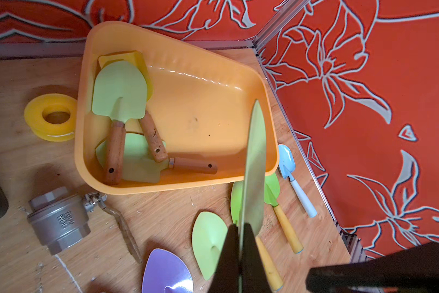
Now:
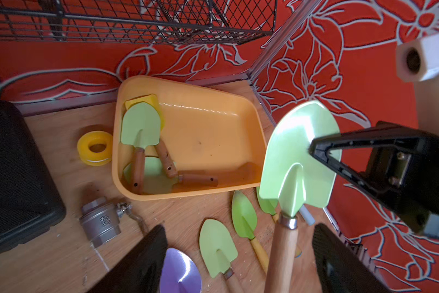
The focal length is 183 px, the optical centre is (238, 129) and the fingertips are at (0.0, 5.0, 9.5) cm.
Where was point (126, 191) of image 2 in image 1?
[95, 182]
